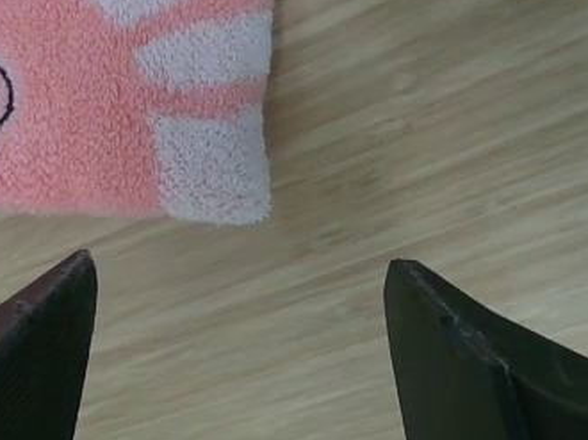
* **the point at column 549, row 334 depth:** 19 centimeters
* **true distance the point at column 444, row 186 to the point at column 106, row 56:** 9 centimeters
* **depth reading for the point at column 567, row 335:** 19 centimeters
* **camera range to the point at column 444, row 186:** 19 centimeters
